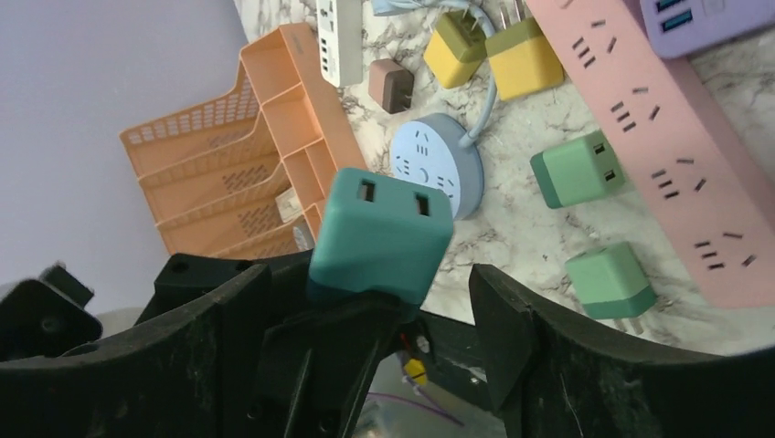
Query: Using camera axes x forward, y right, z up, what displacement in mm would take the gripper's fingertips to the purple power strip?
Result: (24, 139, 105)
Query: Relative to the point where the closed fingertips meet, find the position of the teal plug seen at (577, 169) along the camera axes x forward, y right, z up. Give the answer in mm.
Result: (99, 124, 51)
